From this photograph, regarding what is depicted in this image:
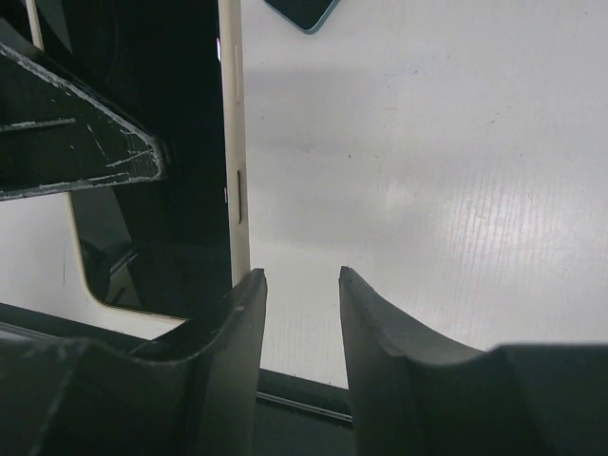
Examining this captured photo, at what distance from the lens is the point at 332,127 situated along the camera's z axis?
34.5 cm

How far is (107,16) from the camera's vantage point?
123 millimetres

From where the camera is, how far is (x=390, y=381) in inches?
2.42

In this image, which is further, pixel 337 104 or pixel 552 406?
pixel 337 104

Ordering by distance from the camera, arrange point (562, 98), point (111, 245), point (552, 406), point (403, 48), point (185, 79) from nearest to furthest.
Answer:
point (552, 406)
point (185, 79)
point (111, 245)
point (562, 98)
point (403, 48)

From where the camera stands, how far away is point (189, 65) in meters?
0.12

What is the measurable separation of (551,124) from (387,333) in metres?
0.29

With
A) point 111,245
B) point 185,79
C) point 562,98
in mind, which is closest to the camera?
point 185,79

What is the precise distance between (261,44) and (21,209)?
38.1cm

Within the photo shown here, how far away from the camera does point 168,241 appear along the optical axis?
0.14 m

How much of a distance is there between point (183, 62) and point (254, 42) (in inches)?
10.87

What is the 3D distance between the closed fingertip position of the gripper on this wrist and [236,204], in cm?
4.1

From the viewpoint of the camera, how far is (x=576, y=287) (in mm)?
294

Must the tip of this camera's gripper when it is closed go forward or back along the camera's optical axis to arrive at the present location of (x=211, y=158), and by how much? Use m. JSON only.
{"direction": "back", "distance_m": 0.023}

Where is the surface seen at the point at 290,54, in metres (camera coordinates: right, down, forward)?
(-0.014, -0.170, 0.352)

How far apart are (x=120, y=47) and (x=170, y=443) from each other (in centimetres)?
12.5

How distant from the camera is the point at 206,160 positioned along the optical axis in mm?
127

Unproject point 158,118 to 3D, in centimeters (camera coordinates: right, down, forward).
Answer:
(-5.1, -4.0, 12.9)

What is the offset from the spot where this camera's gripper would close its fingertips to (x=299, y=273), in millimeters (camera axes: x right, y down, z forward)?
(-4, 22, 216)

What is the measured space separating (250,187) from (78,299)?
27.5 centimetres

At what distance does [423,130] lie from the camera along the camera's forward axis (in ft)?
1.05

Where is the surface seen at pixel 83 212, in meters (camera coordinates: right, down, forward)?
(-0.089, -0.008, 0.147)

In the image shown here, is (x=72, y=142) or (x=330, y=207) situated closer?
(x=72, y=142)

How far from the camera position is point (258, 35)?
36.0 centimetres

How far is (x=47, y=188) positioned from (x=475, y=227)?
11.81 inches

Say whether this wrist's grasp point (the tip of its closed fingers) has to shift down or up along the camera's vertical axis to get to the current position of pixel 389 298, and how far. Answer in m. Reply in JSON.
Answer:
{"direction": "down", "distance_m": 0.043}
